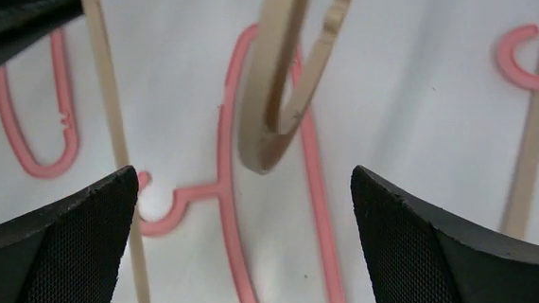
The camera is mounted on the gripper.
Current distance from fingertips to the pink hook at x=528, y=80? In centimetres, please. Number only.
38.6
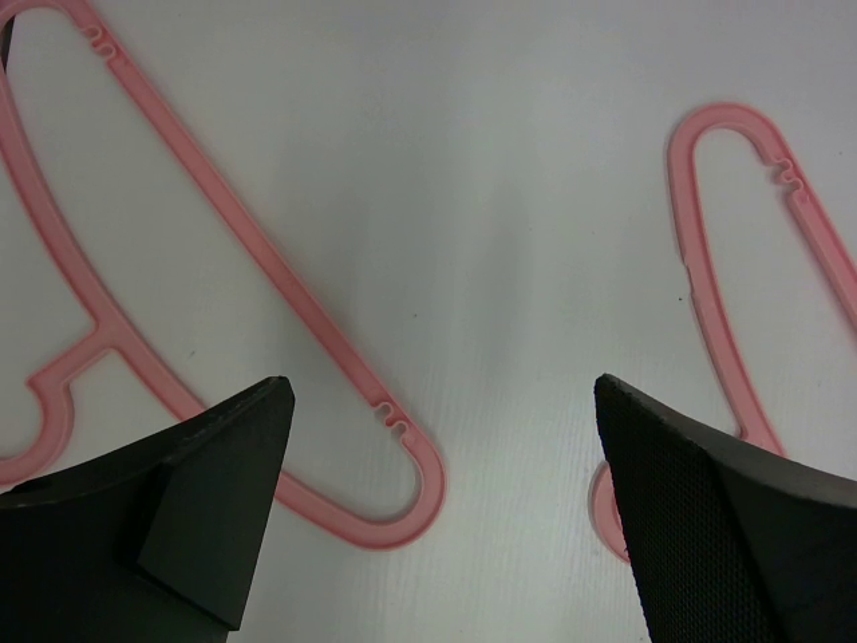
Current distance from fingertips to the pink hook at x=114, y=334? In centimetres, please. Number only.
25.4
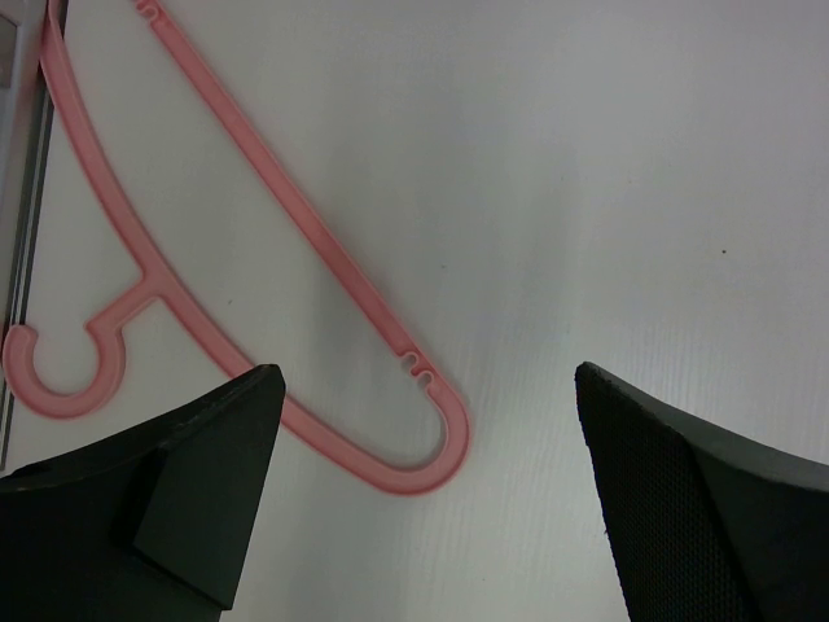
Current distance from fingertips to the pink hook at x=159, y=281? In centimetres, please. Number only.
24.6
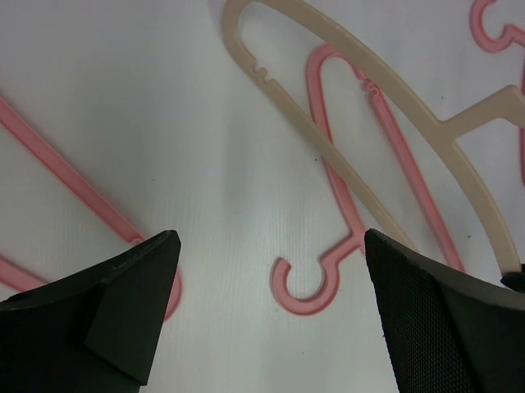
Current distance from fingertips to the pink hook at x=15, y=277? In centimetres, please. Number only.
24.6
